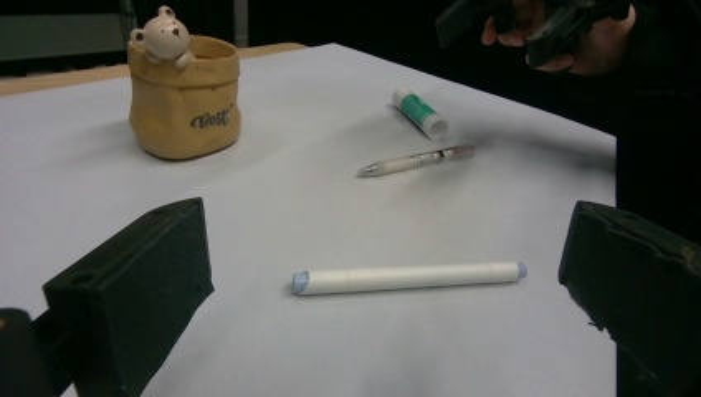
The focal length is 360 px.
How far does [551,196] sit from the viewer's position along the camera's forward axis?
1.098 feet

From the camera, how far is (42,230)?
0.20 metres

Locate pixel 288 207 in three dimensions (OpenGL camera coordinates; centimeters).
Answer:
(-4.4, -0.6, -25.6)

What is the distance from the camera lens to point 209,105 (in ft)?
0.88

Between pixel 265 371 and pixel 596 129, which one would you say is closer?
pixel 265 371

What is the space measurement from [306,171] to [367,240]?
0.09 metres

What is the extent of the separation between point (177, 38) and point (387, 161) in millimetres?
184

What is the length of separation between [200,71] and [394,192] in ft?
0.56

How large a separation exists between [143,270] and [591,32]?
38.5 centimetres

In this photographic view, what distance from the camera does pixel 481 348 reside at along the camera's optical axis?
18.6 cm

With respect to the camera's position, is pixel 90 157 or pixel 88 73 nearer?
pixel 90 157

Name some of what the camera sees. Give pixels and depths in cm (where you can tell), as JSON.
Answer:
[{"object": "clear pen", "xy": [417, 159]}, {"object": "white marker", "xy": [405, 277], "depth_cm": 20.5}, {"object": "pot", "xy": [182, 98], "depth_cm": 25.4}, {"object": "green-and-white glue stick", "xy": [419, 113], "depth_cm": 40.1}]

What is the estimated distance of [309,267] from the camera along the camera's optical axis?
0.21 meters

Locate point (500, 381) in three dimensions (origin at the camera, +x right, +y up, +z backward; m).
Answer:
(0.072, -0.088, -0.173)

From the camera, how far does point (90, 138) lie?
287 millimetres

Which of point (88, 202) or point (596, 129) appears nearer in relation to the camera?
point (88, 202)

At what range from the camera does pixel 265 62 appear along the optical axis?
531mm

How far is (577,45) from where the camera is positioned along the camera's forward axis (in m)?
0.33
